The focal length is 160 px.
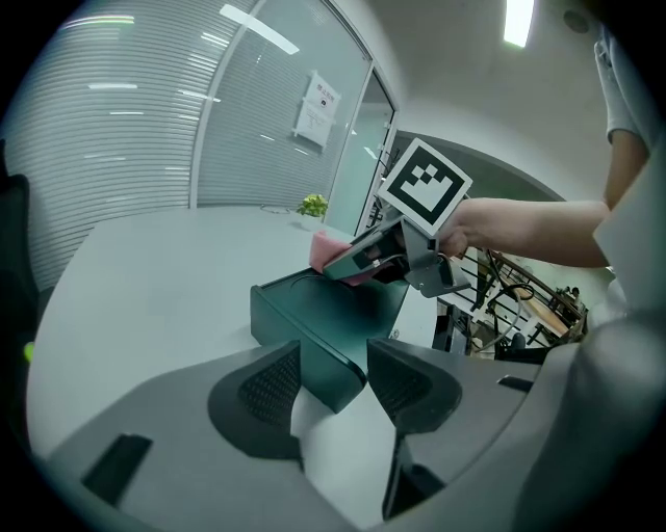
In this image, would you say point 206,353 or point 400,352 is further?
point 206,353

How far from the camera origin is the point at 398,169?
4.63 inches

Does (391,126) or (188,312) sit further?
(391,126)

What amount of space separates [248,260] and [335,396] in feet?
0.996

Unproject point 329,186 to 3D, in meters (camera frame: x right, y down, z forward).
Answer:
(-0.033, -0.683, 1.268)

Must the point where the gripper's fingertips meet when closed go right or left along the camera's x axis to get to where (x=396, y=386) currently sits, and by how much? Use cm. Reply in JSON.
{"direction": "right", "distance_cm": 2.2}

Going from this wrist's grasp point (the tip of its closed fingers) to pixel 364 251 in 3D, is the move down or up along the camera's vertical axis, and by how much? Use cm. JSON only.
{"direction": "up", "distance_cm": 6.8}

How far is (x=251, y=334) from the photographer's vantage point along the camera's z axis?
167mm

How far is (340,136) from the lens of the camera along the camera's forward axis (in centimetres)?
105.8

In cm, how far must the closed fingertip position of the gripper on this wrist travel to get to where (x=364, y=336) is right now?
4.1

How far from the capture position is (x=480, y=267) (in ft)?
5.990

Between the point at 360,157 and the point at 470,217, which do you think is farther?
the point at 360,157

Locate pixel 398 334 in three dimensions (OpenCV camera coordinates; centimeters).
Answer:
(10.5, 11.1, 23.2)

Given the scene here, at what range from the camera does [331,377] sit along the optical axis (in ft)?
0.346

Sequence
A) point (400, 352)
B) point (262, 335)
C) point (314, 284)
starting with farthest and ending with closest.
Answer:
point (314, 284) → point (262, 335) → point (400, 352)

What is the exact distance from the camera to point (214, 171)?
572 mm

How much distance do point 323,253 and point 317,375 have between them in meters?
0.141

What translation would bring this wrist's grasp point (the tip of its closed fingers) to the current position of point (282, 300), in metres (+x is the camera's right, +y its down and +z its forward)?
(-0.058, -0.018, 0.041)

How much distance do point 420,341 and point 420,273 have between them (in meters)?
0.149

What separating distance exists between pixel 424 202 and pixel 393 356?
0.391ft

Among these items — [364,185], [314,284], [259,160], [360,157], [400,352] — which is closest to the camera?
[400,352]

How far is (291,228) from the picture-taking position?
618 millimetres

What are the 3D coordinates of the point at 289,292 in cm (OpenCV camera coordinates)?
(-4.7, 2.9, 16.5)

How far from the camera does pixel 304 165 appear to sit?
3.159ft

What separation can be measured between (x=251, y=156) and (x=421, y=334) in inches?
39.46

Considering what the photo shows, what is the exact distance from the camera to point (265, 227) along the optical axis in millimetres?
544

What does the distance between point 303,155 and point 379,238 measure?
106.2cm
